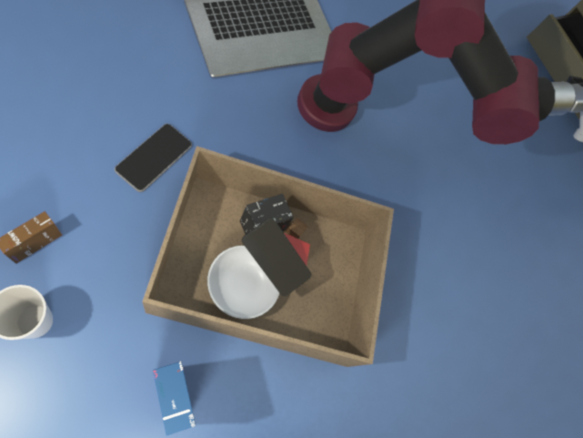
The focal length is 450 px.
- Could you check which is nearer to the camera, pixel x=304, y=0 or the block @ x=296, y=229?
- The block @ x=296, y=229 is closest.
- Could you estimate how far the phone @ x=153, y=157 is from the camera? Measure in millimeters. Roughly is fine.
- It's 924 mm away.
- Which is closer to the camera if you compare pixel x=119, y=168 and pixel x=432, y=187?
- Closer: pixel x=119, y=168
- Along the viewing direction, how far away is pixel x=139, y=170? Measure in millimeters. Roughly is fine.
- Somewhere near 907 mm.
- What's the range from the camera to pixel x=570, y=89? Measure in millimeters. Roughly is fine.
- Roughly 848 mm.
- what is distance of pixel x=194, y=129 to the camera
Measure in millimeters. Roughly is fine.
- Roughly 980 mm from the viewpoint.
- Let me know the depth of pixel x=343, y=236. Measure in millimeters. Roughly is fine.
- Depth: 979 mm.
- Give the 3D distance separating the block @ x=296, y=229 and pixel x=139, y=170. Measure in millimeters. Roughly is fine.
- Around 341 mm, point to point.
